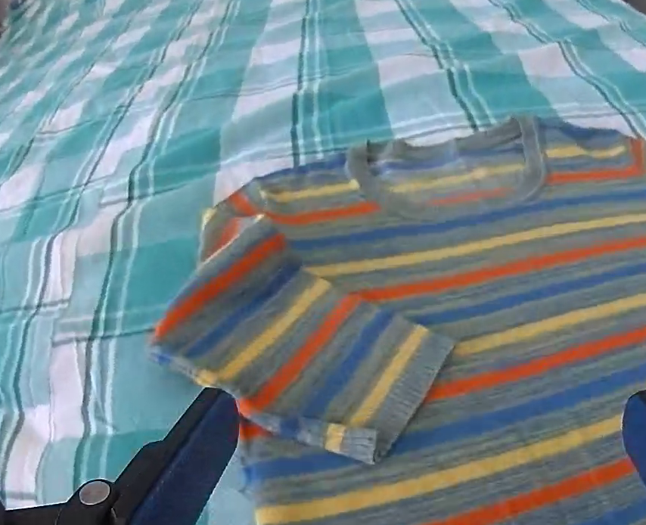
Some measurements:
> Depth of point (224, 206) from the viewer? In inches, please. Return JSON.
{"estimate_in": 15.8}
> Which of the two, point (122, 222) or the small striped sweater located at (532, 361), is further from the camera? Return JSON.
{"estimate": "point (122, 222)"}
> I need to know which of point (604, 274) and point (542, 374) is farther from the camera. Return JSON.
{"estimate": "point (604, 274)"}
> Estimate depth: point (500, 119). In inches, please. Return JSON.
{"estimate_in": 16.6}
